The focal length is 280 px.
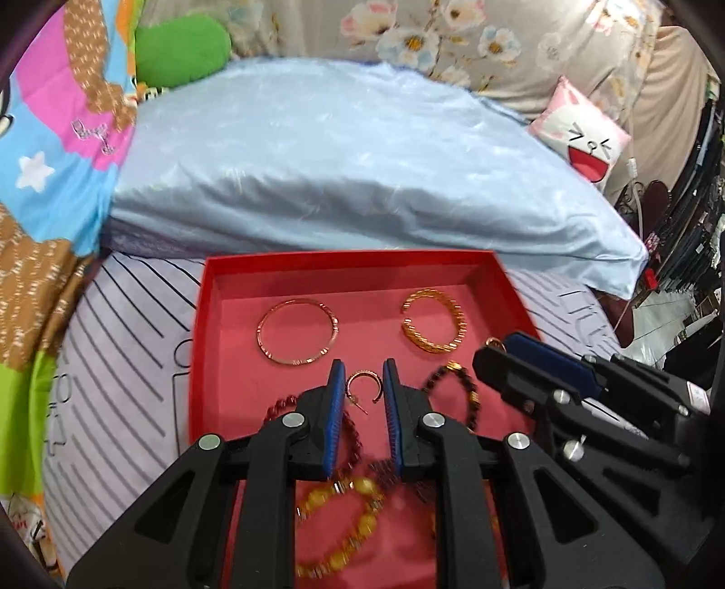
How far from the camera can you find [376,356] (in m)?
0.207

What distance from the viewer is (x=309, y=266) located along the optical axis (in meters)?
0.203

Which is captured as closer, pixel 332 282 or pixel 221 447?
pixel 221 447

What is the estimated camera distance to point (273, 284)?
0.682 feet

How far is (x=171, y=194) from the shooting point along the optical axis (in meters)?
0.241

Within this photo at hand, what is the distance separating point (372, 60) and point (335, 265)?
95.6 cm

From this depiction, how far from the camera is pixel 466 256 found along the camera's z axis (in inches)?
9.05

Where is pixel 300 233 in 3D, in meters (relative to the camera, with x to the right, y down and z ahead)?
(-0.074, -0.072, 0.319)

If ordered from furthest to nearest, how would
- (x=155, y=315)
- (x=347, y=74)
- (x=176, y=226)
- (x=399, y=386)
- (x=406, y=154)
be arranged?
(x=347, y=74) > (x=406, y=154) > (x=176, y=226) > (x=155, y=315) > (x=399, y=386)

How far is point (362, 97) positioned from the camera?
0.508 m

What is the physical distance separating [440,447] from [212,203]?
1.002 ft

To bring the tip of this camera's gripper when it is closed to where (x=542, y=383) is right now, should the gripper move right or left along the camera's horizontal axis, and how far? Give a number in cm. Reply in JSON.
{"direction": "right", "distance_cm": 7.1}

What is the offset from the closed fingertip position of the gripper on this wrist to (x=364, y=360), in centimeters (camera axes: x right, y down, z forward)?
(0.2, 1.4, 7.2)

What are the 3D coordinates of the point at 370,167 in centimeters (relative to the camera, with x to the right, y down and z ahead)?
(1.0, -14.9, 30.6)

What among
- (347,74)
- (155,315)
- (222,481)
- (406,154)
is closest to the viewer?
(222,481)

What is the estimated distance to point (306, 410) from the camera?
87 mm

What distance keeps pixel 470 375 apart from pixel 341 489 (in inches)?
5.22

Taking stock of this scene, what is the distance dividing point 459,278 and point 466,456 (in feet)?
0.697

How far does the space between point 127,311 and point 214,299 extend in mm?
101

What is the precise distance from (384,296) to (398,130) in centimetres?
32.7

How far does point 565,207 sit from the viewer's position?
0.406m

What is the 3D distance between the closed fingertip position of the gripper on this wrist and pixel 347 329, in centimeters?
8.6

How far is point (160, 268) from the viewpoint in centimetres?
21.2

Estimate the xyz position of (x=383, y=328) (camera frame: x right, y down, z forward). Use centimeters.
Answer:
(1.6, 2.7, 22.1)

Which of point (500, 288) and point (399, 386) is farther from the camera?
point (500, 288)

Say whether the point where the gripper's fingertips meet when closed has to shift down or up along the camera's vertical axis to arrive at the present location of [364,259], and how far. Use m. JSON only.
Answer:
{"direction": "up", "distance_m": 0.061}

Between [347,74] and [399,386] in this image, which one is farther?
[347,74]
